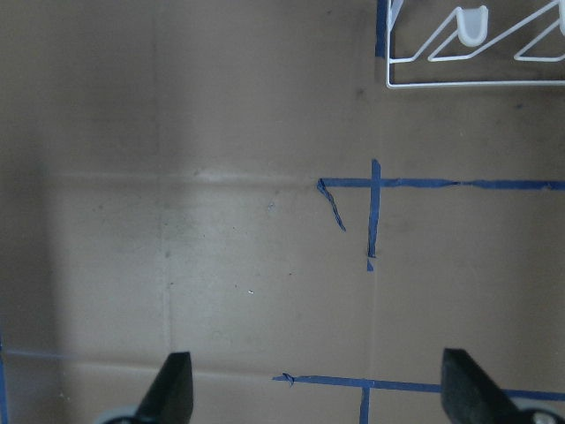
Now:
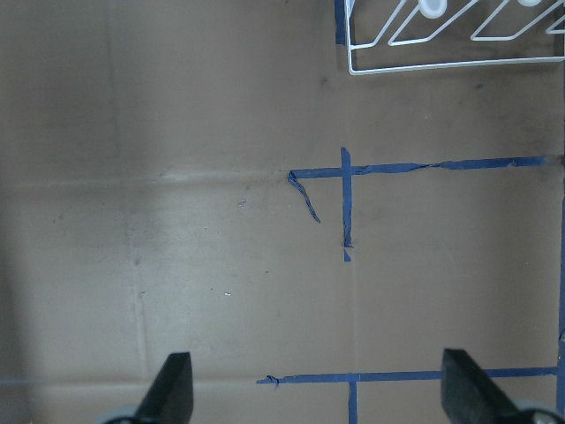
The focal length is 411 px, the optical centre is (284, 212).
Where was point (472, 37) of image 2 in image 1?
[516, 57]
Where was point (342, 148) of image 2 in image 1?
[374, 160]
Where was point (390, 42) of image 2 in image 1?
[430, 58]
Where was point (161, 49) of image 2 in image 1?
[203, 52]
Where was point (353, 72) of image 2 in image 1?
[390, 86]
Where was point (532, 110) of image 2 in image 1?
out of view
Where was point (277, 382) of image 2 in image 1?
[292, 380]
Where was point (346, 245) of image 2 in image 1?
[370, 255]
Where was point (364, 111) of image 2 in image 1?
[398, 125]
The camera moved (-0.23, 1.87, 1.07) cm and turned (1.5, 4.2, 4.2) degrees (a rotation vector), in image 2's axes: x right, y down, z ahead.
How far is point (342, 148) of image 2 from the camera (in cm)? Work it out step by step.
In image 1: (374, 160)
Lens distortion: small
Without the rotation = (374, 160) rotated by (-1.5, -4.2, -4.2) degrees = (339, 166)
Shift in y = 166 − 148 = 18 px
Pixels from centre = 166 − 212 = -46 px
Depth = (focal length × move down − pixels from centre × move ahead) ÷ shift = (411 × 1.87 − (-46) × 1.07) ÷ 18 = (768.57 − (-49.22)) ÷ 18 = 817.79 ÷ 18 = 45.4 cm
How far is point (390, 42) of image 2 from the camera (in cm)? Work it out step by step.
In image 1: (430, 58)
Lens distortion: small
Without the rotation = (430, 58) rotated by (-1.5, -4.2, -4.2) degrees = (385, 64)
Shift in y = 64 − 42 = 22 px
Pixels from centre = 64 − 212 = -148 px
Depth = (focal length × move down − pixels from centre × move ahead) ÷ shift = (411 × 1.87 − (-148) × 1.07) ÷ 22 = (768.57 − (-158.36)) ÷ 22 = 926.93 ÷ 22 = 42.1 cm
